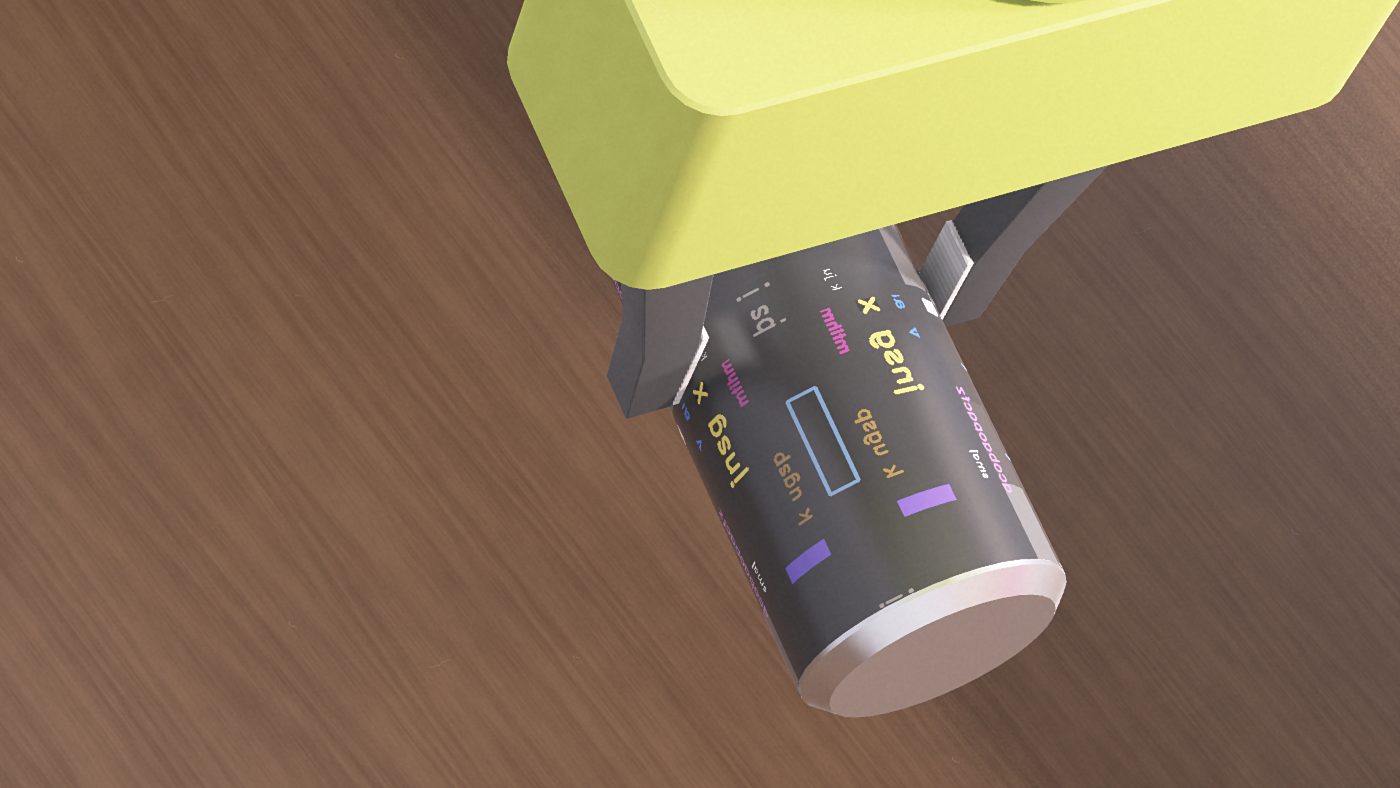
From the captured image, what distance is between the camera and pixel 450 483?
5.911ft

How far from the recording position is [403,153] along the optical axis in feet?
6.139

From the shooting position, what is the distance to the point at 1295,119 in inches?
78.02

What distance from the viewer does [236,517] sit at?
5.818 feet

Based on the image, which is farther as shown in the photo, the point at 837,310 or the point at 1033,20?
the point at 837,310

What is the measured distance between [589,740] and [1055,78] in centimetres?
110.1

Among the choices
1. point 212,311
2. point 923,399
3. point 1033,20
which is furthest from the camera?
point 212,311

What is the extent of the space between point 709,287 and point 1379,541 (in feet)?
3.849

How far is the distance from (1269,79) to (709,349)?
12.5 centimetres

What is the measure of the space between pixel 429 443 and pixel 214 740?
16.5cm

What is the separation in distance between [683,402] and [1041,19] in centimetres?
15.4

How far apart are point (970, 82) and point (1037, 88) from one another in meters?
0.017

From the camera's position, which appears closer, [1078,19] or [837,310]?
[1078,19]

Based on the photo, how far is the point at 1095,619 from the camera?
1.837m

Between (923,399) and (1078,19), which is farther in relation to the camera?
(923,399)

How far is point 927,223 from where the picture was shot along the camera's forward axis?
75.29 inches

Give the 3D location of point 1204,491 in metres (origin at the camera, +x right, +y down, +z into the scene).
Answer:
(0.219, 0.042, 1.878)

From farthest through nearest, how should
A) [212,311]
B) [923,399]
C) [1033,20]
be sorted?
[212,311]
[923,399]
[1033,20]

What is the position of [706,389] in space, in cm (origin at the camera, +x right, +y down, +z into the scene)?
(0.1, -0.1, 78.9)

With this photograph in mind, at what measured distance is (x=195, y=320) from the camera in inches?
71.32

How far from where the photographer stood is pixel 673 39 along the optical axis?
0.648 metres

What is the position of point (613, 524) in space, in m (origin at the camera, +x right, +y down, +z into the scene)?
(-0.036, 0.055, 1.809)

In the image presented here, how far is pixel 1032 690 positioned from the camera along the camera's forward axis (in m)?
1.815
